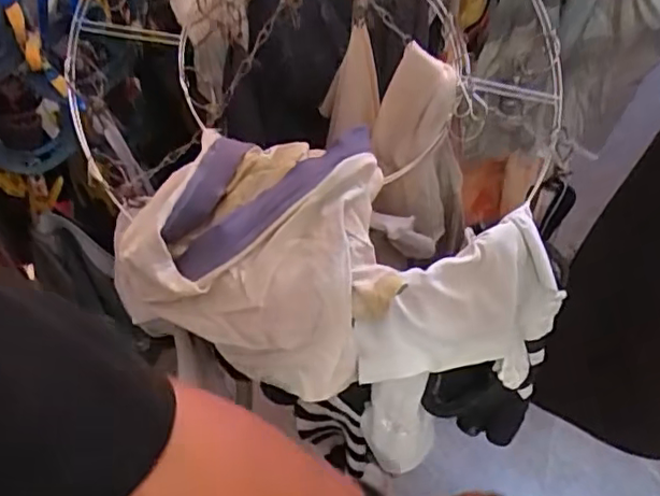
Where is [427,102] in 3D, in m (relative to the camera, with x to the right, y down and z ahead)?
(0.068, -0.101, 0.464)

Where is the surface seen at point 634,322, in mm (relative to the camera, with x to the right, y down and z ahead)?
(234, 58, 500)

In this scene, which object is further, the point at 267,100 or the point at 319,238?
the point at 267,100

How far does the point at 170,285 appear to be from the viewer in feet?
1.292

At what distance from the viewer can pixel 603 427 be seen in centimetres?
59.4

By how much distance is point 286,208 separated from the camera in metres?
0.402

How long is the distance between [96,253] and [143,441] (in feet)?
1.073

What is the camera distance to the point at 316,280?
0.397 meters

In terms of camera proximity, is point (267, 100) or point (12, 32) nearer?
point (12, 32)

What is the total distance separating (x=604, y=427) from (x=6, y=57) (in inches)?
22.54

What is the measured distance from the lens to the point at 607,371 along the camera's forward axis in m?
0.528

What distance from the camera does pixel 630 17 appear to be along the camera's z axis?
0.732 meters

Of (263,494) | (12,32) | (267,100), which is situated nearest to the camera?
(263,494)

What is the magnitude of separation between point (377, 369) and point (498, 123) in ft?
1.878

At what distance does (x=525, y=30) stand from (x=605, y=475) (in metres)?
0.825

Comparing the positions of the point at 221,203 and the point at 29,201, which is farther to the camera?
the point at 29,201

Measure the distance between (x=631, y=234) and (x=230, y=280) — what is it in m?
0.280

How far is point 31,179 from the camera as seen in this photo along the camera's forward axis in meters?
0.508

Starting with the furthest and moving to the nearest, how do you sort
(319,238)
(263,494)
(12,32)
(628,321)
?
(628,321) → (12,32) → (319,238) → (263,494)

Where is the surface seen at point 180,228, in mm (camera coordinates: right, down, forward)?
(-95, -12, 412)

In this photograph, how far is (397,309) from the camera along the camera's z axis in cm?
40.4

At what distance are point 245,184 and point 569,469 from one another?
1.026 m

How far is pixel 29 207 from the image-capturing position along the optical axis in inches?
21.24
